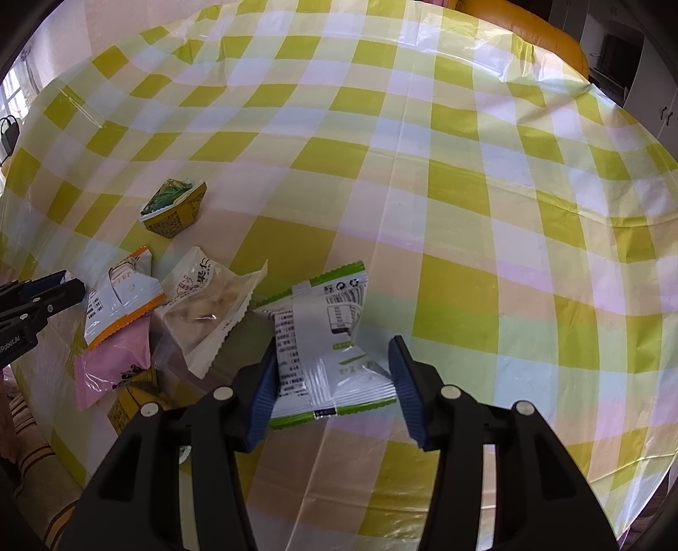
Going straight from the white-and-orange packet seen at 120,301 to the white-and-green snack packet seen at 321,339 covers 11.1 cm.
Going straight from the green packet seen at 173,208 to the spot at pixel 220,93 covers 25.8 cm.
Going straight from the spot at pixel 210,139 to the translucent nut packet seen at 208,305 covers 20.8 cm.
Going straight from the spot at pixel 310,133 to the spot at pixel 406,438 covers 25.5 cm.
